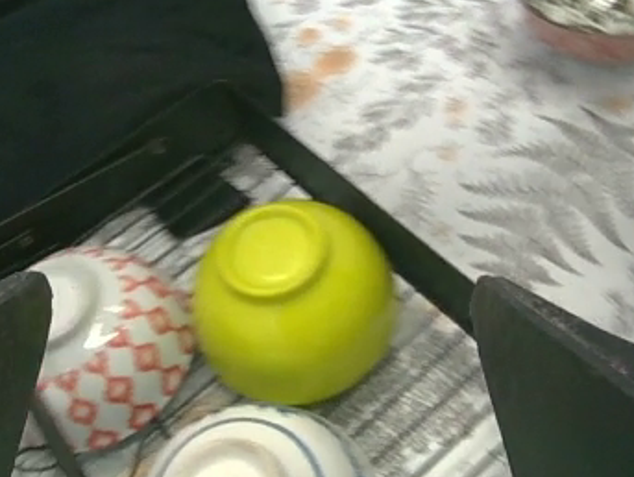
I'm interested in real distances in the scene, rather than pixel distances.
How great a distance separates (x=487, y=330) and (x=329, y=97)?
0.384m

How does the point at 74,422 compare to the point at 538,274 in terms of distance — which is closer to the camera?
the point at 74,422

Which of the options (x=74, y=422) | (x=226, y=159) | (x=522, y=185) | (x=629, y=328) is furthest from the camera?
(x=226, y=159)

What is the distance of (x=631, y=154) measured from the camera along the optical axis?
1.450 feet

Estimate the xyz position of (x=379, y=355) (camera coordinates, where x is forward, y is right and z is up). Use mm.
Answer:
(368, 31, -58)

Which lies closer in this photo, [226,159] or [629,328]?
[629,328]

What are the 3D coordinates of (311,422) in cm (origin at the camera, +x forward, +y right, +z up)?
(32.5, -0.3, -8.1)

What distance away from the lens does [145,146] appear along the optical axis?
1.419 feet

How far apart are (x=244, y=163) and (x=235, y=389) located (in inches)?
6.91

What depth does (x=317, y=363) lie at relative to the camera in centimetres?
34.2

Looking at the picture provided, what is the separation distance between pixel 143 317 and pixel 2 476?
0.241m

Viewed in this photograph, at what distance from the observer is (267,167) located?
19.16 inches

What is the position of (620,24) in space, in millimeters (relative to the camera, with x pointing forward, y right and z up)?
(488, 201, 142)

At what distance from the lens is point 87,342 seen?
0.348m

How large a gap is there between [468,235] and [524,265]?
0.036m

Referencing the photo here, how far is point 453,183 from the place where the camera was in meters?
0.453

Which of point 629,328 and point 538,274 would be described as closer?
point 629,328

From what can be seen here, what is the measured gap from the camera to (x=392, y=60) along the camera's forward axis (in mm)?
522

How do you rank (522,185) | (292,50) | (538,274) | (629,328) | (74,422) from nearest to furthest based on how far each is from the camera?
(74,422) < (629,328) < (538,274) < (522,185) < (292,50)

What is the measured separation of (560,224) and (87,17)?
383mm

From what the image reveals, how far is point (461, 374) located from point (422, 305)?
45 millimetres

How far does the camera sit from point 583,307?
1.291 ft

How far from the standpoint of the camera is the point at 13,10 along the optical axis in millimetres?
567
